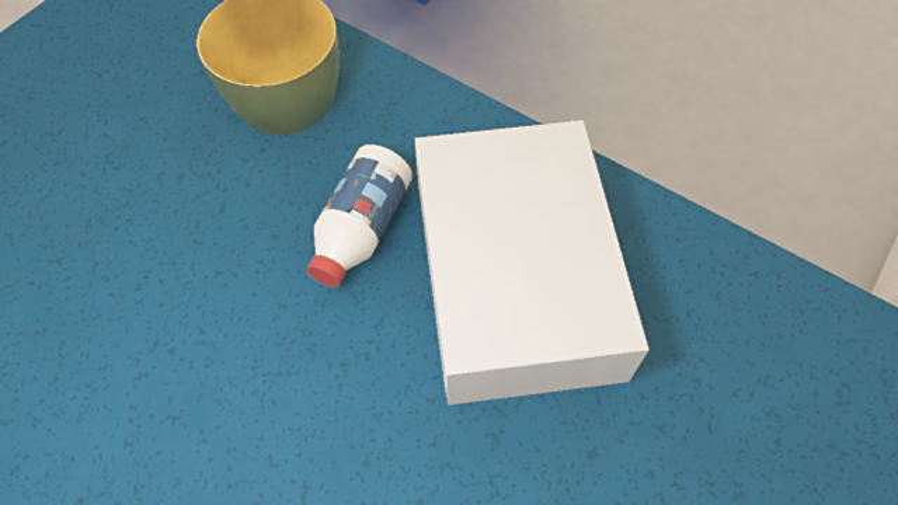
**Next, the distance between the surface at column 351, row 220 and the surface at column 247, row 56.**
0.261 m

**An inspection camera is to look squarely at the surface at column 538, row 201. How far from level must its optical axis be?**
90 deg

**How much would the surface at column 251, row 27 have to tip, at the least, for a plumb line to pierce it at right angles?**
82 deg

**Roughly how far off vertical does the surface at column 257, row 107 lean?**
7 deg

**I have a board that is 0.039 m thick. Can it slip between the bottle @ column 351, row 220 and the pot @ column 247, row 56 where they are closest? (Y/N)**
Y

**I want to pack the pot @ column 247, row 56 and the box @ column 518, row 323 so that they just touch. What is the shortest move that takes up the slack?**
0.116 m

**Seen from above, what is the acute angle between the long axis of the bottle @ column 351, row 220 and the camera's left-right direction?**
68 deg

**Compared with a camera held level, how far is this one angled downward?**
60 deg

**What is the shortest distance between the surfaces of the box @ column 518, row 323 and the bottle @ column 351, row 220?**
0.006 m

